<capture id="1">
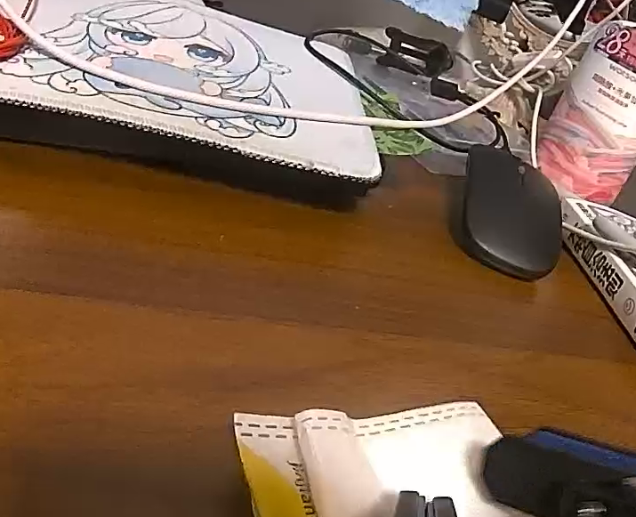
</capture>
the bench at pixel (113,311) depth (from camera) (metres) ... 0.20
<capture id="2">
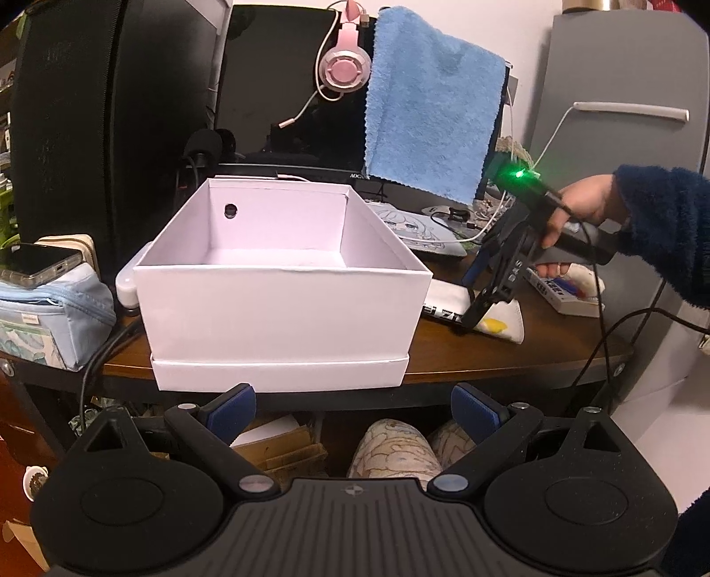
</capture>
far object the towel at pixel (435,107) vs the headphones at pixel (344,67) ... towel
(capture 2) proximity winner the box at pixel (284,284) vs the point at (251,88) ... box at pixel (284,284)
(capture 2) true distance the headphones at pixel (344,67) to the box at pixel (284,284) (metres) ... 0.46
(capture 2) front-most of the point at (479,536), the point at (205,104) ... point at (479,536)
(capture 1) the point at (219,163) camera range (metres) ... 0.27
